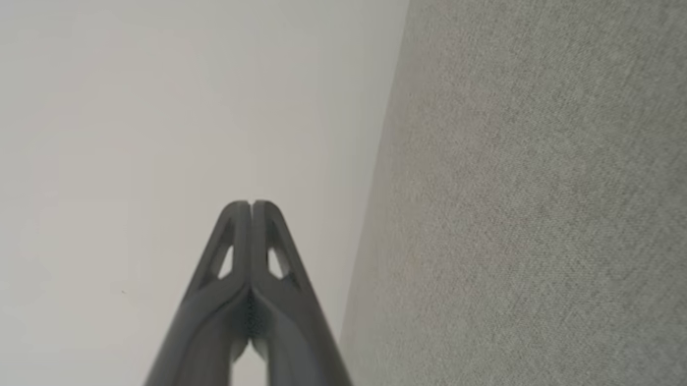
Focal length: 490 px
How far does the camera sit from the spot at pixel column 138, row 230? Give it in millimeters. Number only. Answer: 636
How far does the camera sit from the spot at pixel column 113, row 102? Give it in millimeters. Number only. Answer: 571
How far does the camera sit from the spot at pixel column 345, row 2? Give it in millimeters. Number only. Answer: 591
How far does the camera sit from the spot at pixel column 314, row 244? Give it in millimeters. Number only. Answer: 768
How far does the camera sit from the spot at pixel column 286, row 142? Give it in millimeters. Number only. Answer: 666
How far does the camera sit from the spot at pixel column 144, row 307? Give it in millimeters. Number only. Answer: 679
